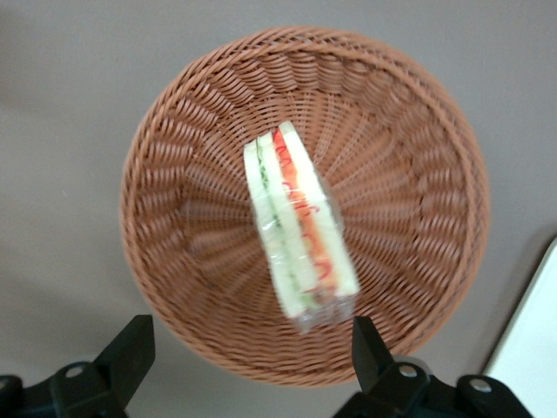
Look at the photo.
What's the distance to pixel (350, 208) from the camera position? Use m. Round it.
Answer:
0.30 metres
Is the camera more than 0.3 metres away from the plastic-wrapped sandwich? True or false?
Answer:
False
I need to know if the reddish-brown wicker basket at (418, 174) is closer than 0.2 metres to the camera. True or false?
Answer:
False
